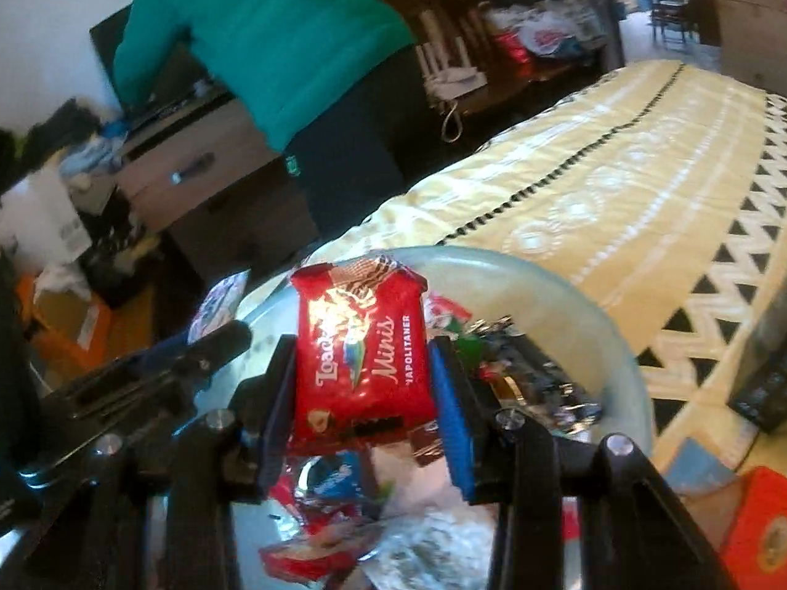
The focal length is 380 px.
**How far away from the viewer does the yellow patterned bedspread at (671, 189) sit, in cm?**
It's roughly 43.3 cm from the lens.

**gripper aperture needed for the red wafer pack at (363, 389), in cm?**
I'd say 4.0 cm.

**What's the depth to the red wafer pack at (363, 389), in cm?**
Roughly 10.7 cm from the viewpoint.

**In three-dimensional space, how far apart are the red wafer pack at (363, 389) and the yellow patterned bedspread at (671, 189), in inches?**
I'd say 23.8 in.

